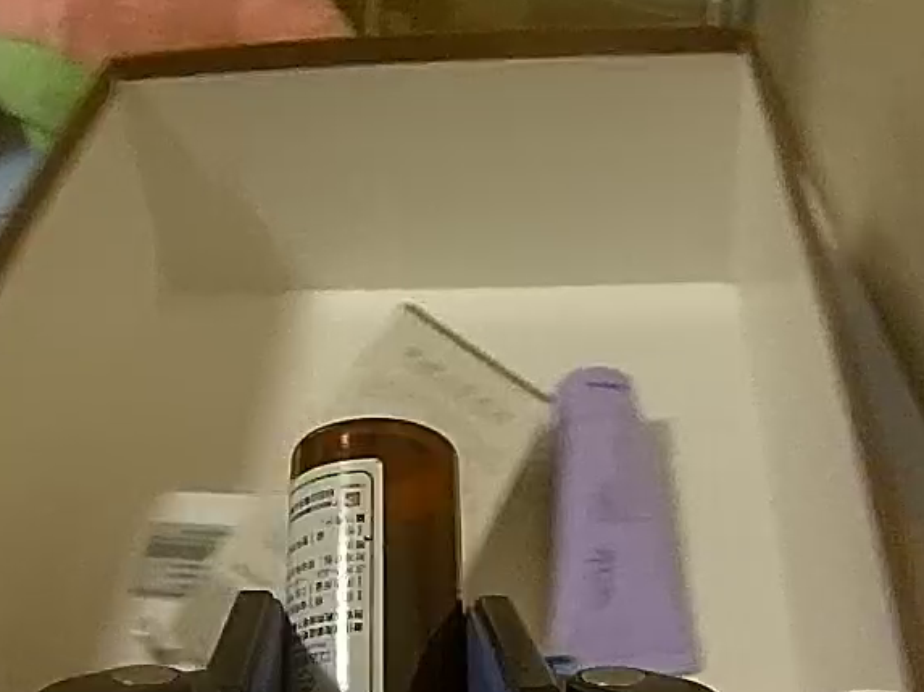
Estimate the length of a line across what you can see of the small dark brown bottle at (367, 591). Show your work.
Physical size: about 2.0 cm
Opposite edges: (286, 592), (458, 590)
Size in the image = sqrt((458 - 286)^2 + (592 - 590)^2) = 172 px
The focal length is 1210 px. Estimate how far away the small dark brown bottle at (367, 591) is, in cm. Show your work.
Distance = focal length * physical size / size in the image = 1210 * 2.0 / 172 = 14.1 cm
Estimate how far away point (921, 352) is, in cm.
42.8
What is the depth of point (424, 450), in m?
0.147
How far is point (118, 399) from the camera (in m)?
0.447
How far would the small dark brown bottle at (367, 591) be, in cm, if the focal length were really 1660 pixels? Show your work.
Distance = focal length * physical size / size in the image = 1660 * 2.0 / 172 = 19.3 cm
